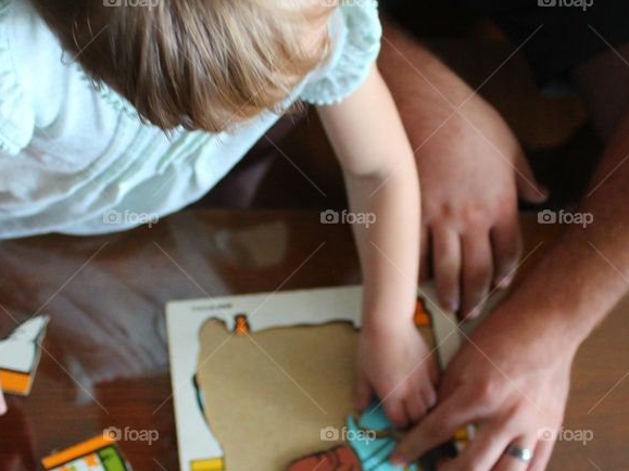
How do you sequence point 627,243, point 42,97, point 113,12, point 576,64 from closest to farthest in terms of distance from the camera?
point 113,12 → point 42,97 → point 627,243 → point 576,64

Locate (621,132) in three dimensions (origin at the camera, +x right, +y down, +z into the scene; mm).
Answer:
(348, -116, 1031)

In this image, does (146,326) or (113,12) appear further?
(146,326)

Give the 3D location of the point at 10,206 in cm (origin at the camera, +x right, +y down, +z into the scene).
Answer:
(-31, -3, 93)

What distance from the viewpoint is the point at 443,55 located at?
1.32m

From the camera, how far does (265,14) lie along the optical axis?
587 millimetres

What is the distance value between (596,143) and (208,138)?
0.64 m

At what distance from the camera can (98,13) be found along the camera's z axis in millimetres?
578

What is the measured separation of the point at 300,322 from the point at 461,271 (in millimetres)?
178

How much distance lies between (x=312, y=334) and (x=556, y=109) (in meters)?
0.62

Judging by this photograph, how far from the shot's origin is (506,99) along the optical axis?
132 centimetres

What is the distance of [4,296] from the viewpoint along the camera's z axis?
0.87 m

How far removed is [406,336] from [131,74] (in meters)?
0.41

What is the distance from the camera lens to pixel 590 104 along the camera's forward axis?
3.79 feet

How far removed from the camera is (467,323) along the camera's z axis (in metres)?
0.92

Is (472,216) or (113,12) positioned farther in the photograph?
(472,216)

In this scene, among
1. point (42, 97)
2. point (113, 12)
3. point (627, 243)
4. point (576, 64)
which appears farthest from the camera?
point (576, 64)

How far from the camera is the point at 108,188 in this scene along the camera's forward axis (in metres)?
0.91

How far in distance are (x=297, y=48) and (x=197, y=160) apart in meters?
0.32

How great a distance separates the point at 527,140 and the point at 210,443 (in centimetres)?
70

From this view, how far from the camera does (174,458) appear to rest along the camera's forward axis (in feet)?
2.70

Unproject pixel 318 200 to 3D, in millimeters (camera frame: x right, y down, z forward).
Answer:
(5, -39, 1012)

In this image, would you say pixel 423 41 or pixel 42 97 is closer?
pixel 42 97
